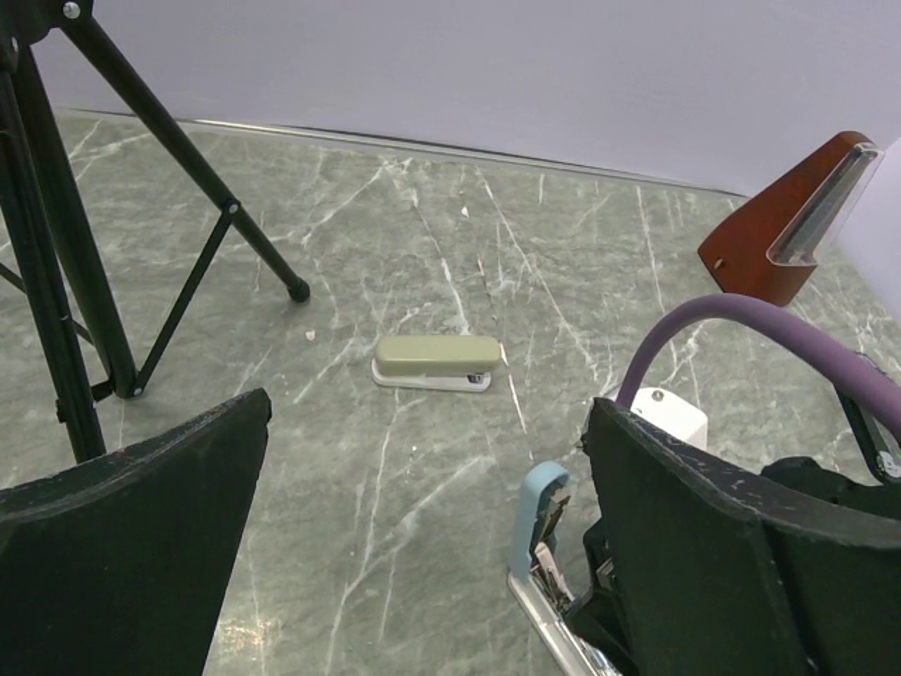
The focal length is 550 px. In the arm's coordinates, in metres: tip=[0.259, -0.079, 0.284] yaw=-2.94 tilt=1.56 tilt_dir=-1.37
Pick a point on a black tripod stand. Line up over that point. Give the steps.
Black tripod stand: at (30, 134)
Going straight down, the gripper lands at: (322, 623)
Error right in the picture: about -0.159 m
Error up in the picture: about 0.119 m
Picture right, in the arm's axes = (cos(yaw), sin(yaw)) = (cos(-2.94), sin(-2.94)) = (-0.980, -0.200)
Picture up, in the arm's axes = (-sin(yaw), cos(yaw)) = (0.200, -0.980)
Move = error right * picture right + error up * picture up = -0.159 * (-0.980, -0.200) + 0.119 * (0.200, -0.980) = (0.180, -0.085) m
New position = tip + move = (0.259, -0.079) + (0.180, -0.085) = (0.439, -0.164) m
Distance to move = sqrt(0.180^2 + (-0.085)^2) = 0.199 m
Lined up already (within 0.02 m)? 0.199 >= 0.02, so no
